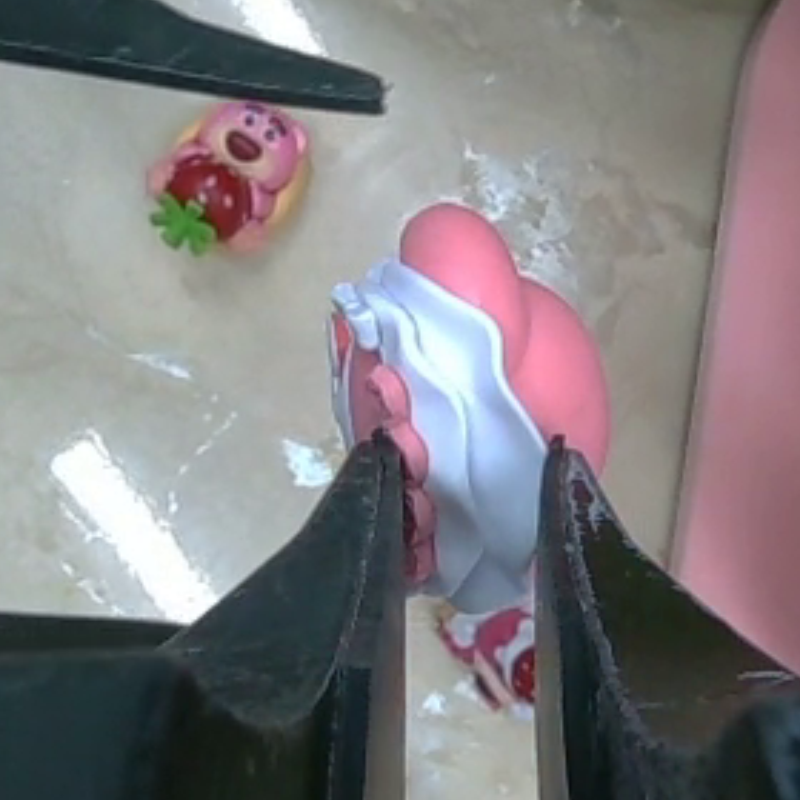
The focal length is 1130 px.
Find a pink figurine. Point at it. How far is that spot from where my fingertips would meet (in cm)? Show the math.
Where the fingertips would meet: at (474, 461), depth ≈ 14.9 cm
Pink figurine: at (230, 178), depth ≈ 40.1 cm
Ahead = object depth − fingertip depth = 40.1 − 14.9 = 25.2 cm
Right of the fingertips ≈ -9.0 cm
Down from the fingertips ≈ -7.0 cm
Total distance = √(ahead² + right² + down²) = √(25.2² + (-9.0)² + (-7.0)²) = 27.7 cm
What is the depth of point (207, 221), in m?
0.397
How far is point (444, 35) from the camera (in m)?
0.460
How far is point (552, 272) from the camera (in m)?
0.468
